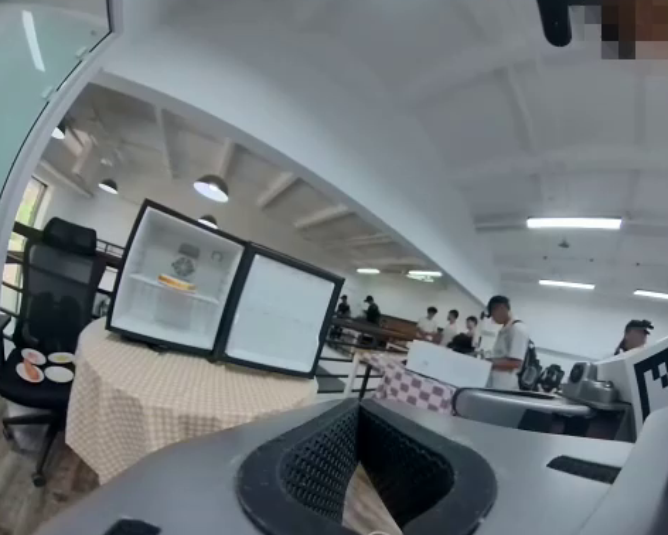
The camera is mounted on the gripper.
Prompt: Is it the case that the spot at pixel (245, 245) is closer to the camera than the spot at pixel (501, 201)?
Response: Yep

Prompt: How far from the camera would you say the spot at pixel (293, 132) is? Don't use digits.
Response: One hundred sixty-eight centimetres

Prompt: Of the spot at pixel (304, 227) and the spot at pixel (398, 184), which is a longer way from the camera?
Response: The spot at pixel (304, 227)

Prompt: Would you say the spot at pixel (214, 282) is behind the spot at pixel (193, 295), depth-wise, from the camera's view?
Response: Yep

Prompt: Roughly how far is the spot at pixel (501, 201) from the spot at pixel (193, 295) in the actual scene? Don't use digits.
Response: Four hundred nine centimetres

